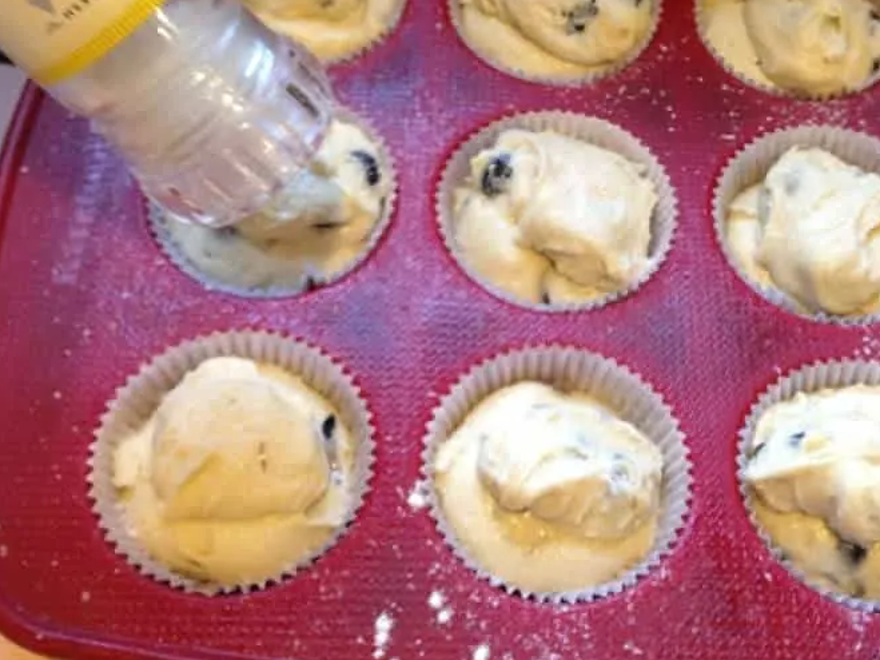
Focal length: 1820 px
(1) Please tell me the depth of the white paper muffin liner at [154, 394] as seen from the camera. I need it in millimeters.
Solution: 441 mm or so.
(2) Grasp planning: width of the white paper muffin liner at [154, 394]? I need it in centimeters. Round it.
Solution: Looks like 7 cm.
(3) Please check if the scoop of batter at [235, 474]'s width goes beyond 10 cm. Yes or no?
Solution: no
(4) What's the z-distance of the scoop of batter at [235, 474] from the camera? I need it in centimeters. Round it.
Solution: I'd say 42 cm.
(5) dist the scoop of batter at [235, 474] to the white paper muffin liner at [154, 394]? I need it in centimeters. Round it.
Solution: ~4 cm
